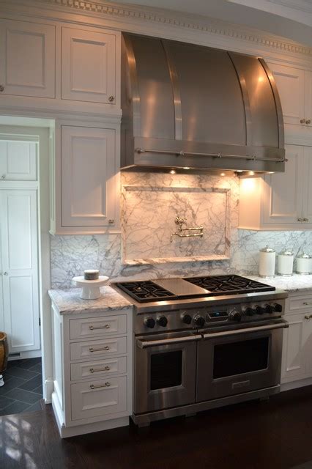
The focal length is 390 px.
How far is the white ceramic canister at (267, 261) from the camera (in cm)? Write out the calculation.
Endpoints: (267, 246), (266, 277)
Physical size ≈ 29.8 cm
Size in the image = √((267 - 266)² + (277 - 246)²) = 31 px
Depth = focal length · physical size / size in the image = 390 · 29.8 / 31 = 374.9 cm
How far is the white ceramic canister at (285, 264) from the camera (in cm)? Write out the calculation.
Endpoints: (287, 250), (285, 276)
Physical size ≈ 25.8 cm
Size in the image = √((287 - 285)² + (276 - 250)²) = 26 px
Depth = focal length · physical size / size in the image = 390 · 25.8 / 26 = 387.0 cm
